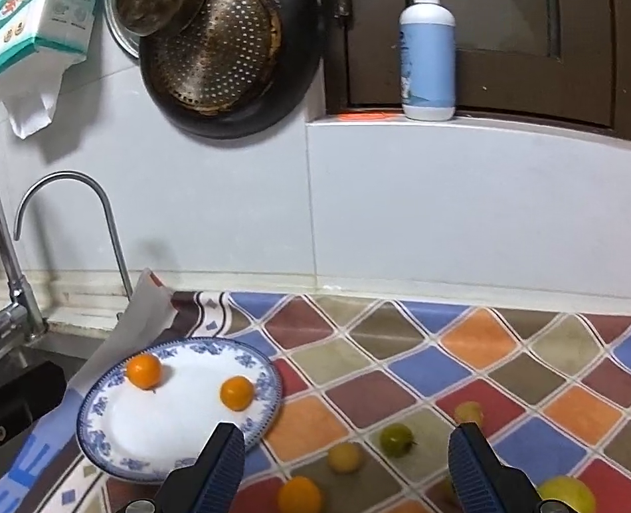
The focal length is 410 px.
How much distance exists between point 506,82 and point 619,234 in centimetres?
22.2

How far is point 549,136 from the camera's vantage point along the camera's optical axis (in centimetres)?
37.2

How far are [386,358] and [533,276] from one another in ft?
0.65

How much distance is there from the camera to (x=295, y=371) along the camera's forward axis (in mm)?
423

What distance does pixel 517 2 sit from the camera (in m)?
0.39

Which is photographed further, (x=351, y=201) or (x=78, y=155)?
(x=78, y=155)

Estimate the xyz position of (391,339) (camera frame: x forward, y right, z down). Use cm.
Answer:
(45.9, 8.7, 9.4)

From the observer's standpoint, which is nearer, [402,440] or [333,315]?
[402,440]

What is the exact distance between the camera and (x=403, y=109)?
1.417 ft

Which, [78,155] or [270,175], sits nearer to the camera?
[270,175]

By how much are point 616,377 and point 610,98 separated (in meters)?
0.34

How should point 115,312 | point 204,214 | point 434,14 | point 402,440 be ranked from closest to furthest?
point 402,440 → point 434,14 → point 204,214 → point 115,312

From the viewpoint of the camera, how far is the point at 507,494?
0.234 ft

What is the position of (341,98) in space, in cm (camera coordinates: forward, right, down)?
(48.4, 2.9, -19.8)

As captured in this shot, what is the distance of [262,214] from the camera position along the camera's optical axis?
497 mm

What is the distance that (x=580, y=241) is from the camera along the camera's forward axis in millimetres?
399

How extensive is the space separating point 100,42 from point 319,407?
0.55 metres

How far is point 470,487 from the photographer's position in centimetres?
8.4

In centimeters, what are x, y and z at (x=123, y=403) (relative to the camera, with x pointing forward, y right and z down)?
(38.3, -20.9, 14.8)

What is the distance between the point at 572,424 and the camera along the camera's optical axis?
305mm

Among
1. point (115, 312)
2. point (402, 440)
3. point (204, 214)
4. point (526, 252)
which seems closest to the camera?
point (402, 440)

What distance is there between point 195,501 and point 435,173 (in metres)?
0.41

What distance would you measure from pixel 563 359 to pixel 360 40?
44.5 centimetres
